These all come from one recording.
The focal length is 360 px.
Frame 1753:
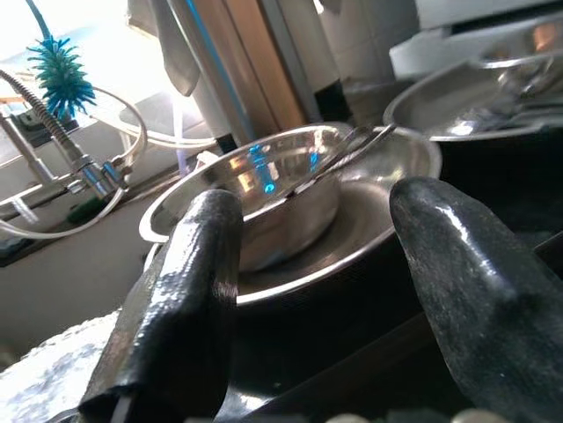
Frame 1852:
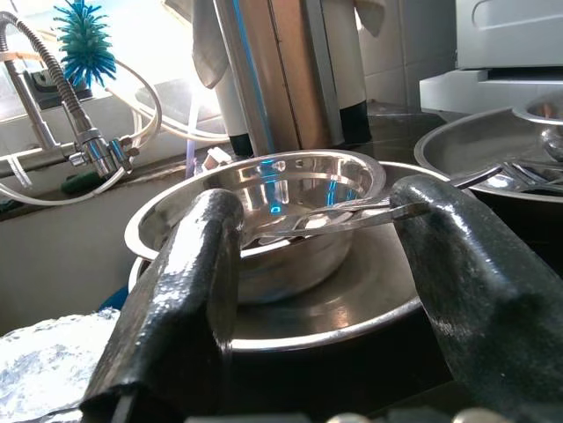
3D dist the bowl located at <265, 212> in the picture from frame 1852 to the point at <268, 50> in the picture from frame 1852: 7.9 inches
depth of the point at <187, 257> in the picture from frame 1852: 2.5 inches
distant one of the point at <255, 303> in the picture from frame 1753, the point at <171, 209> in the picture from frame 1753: The point at <171, 209> in the picture from frame 1753
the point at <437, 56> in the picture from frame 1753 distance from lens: 19.5 inches
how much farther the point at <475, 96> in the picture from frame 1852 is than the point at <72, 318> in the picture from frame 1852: 11.8 inches
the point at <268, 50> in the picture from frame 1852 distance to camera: 13.8 inches
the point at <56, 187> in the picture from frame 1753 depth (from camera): 21.8 inches
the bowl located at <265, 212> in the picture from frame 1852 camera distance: 9.3 inches
